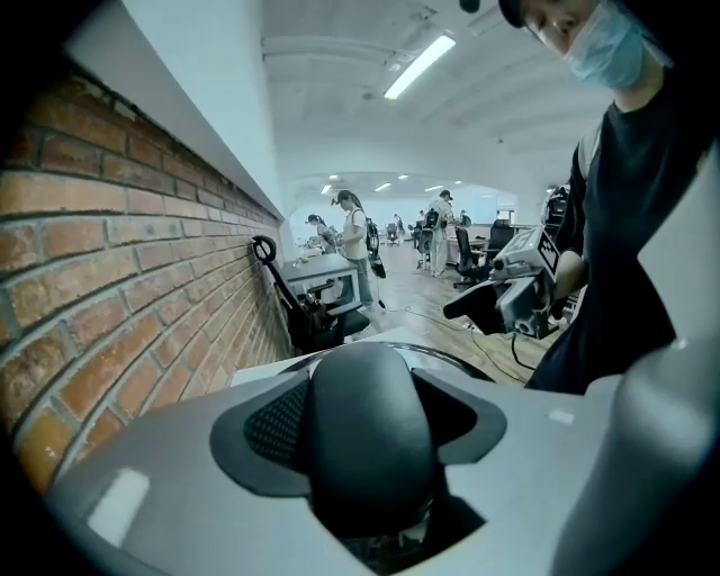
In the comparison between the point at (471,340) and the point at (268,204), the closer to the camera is the point at (268,204).
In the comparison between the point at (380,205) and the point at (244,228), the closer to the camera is the point at (244,228).
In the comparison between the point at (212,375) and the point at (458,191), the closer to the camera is the point at (212,375).
